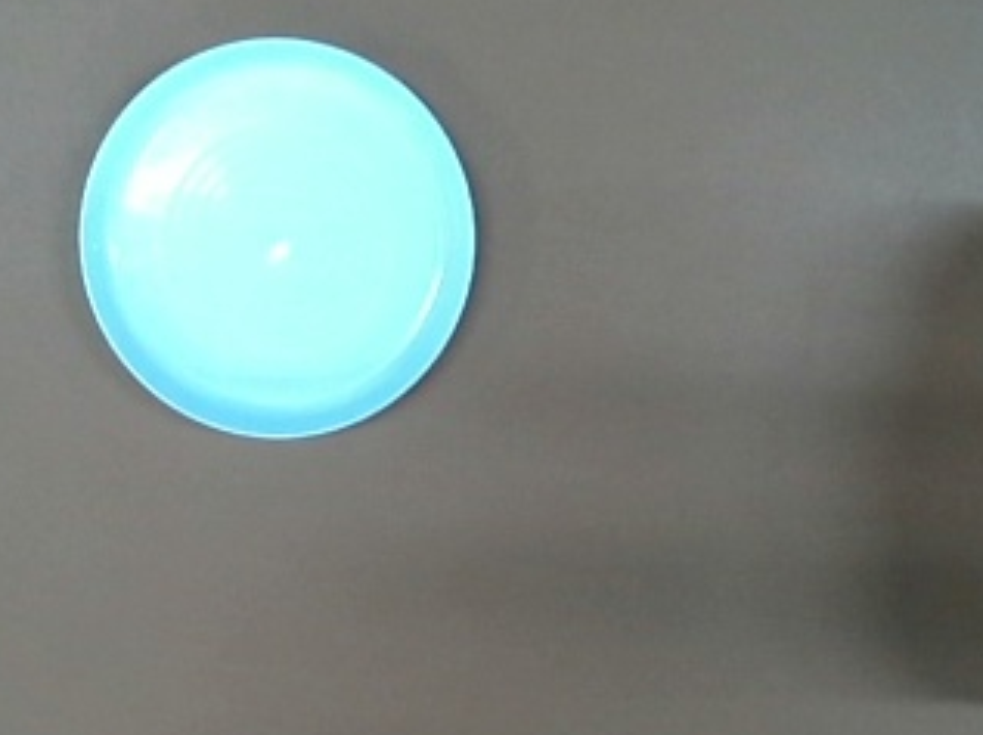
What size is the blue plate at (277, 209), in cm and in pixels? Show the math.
Actual span ≈ 18.7 cm
Edges: (277, 38), (277, 435)
Apparent span = 435 - 38 = 397 px
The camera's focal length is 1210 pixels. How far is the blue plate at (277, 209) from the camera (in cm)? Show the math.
Depth = focal length · actual span / apparent span = 1210 · 18.7 / 397 = 57.0 cm
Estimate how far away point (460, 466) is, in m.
0.607
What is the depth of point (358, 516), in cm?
61.0
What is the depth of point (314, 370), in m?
0.590
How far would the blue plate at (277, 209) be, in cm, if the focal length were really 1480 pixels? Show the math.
Depth = focal length · actual span / apparent span = 1480 · 18.7 / 397 = 69.7 cm
